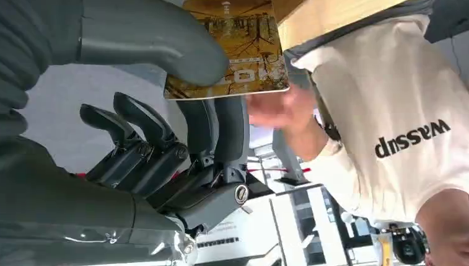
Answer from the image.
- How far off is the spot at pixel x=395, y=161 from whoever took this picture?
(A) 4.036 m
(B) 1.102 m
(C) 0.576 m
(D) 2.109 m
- C
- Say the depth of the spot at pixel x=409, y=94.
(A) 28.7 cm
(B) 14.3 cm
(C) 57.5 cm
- C
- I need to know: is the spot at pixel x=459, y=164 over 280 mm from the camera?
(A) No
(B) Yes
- B
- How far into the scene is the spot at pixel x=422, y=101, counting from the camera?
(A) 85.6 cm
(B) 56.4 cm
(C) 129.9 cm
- B
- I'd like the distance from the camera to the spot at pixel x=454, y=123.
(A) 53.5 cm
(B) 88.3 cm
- A
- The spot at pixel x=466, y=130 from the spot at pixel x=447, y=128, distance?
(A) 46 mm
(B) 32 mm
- B
